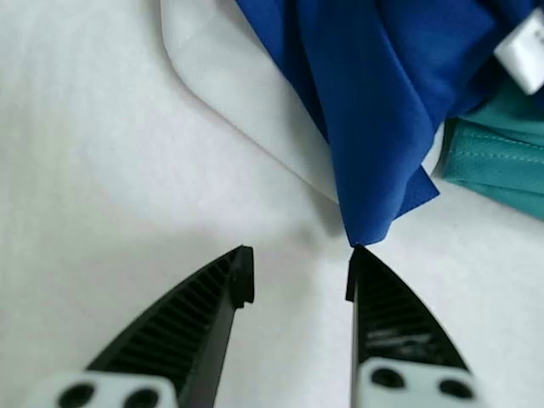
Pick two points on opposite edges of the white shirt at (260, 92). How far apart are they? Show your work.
Real size: about 2.8 cm
Opposite edges: (225, 116), (284, 77)
Size in pixels = sqrt((284 - 225)^2 + (116 - 77)^2) = 71 px
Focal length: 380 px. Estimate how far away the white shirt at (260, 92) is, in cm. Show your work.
Distance = focal length * real size / size in pixels = 380 * 2.8 / 71 = 15.0 cm
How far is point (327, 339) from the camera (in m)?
0.14
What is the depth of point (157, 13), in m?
0.15
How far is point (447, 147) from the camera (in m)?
0.15
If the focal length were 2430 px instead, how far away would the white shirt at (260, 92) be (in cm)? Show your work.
Distance = focal length * real size / size in pixels = 2430 * 2.8 / 71 = 95.8 cm
